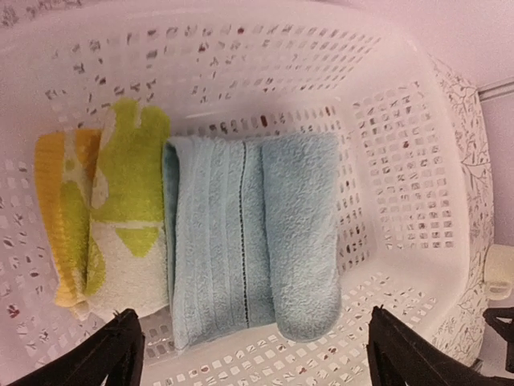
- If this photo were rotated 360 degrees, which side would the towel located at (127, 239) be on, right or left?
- left
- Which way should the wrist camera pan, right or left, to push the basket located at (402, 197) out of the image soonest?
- left
